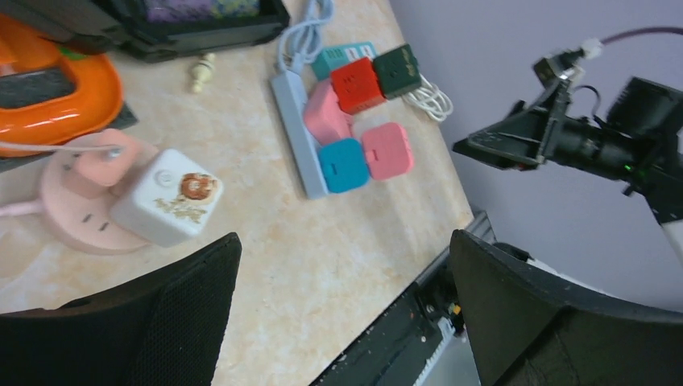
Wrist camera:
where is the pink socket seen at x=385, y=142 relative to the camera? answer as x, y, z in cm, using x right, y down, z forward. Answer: (4.7, -6.2, 43.2)
